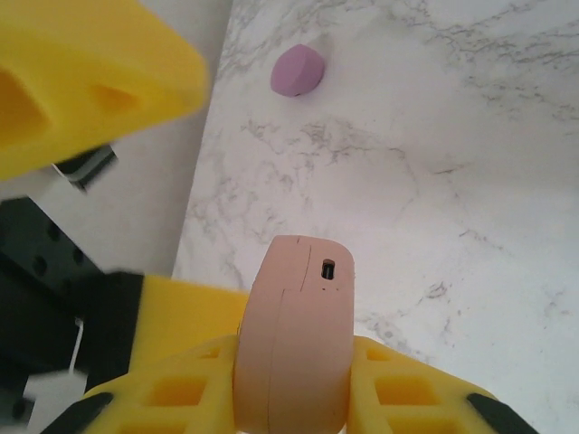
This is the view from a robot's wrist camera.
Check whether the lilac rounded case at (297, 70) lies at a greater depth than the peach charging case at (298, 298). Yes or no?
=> yes
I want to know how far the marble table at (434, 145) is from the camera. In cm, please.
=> 22.1 centimetres
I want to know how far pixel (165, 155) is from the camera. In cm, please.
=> 61.5 centimetres
